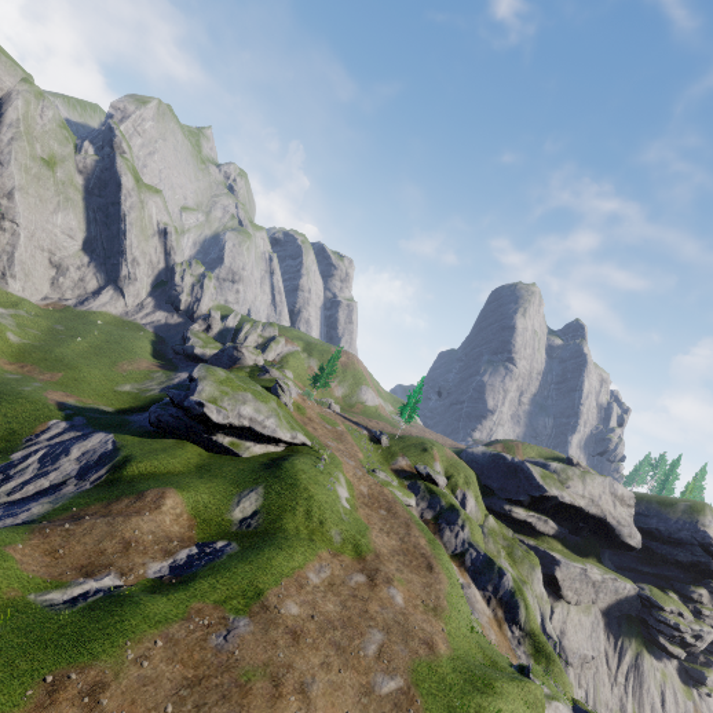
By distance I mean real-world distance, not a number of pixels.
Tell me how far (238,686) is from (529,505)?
56246 mm

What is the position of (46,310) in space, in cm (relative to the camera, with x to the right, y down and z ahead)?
(-5256, -759, 7222)

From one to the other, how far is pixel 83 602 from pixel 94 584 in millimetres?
1937

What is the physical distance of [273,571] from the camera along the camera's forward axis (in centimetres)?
2526

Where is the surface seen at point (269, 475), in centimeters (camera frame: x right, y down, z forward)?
(-730, 997, 3562)

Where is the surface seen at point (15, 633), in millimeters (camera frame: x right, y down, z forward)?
(-14082, 11485, 16794)

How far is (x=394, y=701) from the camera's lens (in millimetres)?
20226

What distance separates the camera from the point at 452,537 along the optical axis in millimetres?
47047

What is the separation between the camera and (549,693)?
26.8 m

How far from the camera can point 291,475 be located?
35597mm

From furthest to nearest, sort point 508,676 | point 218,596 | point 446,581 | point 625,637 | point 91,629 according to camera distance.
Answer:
1. point 625,637
2. point 446,581
3. point 508,676
4. point 218,596
5. point 91,629

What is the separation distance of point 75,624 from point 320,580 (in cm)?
1364

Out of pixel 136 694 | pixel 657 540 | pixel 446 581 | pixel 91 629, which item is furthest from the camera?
pixel 657 540

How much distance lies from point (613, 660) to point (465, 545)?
36973 mm

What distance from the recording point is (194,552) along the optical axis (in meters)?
26.6

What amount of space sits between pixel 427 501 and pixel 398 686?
3131cm

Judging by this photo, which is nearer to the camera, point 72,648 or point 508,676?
point 72,648

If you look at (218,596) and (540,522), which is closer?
(218,596)

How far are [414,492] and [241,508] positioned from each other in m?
26.8

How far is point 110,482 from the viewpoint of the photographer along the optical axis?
32.8 metres

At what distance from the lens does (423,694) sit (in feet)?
69.1

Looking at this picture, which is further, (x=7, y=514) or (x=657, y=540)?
(x=657, y=540)

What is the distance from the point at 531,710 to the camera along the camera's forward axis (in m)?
24.1
